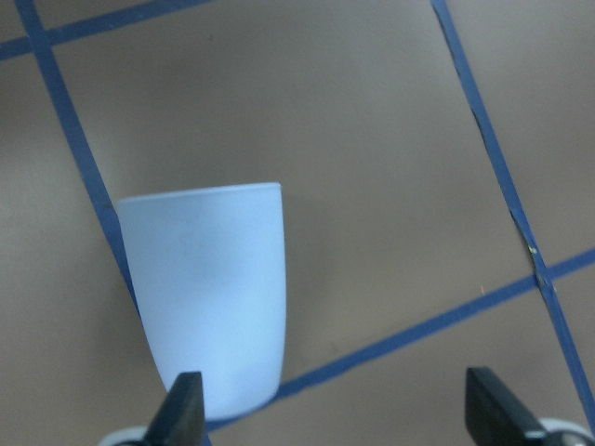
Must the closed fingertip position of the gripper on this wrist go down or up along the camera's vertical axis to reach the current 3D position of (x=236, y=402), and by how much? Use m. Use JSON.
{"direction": "down", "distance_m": 0.028}

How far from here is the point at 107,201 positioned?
0.24 meters

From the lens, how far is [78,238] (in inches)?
9.56

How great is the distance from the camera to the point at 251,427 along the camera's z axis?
255 mm

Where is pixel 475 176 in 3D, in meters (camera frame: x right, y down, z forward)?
(0.114, -0.030, 0.279)

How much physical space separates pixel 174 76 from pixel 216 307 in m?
0.14

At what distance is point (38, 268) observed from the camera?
0.24m

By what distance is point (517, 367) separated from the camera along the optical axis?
11.07 inches

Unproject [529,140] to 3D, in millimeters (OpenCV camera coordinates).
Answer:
(152, -54, 285)

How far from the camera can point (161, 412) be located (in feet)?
0.39

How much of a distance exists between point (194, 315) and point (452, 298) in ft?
0.54

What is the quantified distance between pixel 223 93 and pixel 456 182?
0.15 metres

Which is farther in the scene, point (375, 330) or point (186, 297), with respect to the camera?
point (375, 330)

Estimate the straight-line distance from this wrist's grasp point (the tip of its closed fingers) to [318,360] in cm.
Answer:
10.4

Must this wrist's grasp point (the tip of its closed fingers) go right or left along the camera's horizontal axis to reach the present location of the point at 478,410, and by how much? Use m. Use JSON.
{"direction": "right", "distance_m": 0.044}

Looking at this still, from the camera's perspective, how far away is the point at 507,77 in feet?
0.93

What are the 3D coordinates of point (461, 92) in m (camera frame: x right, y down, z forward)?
(0.104, -0.084, 0.279)

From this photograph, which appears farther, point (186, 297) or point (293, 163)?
point (293, 163)

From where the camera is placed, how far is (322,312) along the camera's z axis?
0.861 ft

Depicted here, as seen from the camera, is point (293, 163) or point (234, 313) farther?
point (293, 163)

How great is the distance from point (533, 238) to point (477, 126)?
82mm

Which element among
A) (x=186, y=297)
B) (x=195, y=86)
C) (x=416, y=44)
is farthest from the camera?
(x=416, y=44)

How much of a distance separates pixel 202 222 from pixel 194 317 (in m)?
0.04

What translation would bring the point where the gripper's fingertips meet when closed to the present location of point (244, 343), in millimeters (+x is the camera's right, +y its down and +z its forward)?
(-37, -2, 41)

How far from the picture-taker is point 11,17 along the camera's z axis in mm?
241

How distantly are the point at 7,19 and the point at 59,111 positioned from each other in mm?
59

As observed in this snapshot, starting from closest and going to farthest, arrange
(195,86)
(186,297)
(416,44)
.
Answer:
(186,297), (195,86), (416,44)
